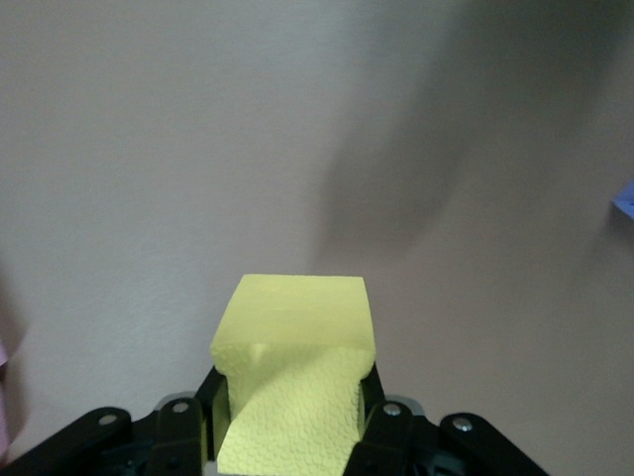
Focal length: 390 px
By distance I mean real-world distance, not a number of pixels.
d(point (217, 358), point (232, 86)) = 0.197 m
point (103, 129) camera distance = 0.266 m
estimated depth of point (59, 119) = 0.264 m
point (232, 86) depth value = 0.264 m
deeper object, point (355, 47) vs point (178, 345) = point (178, 345)
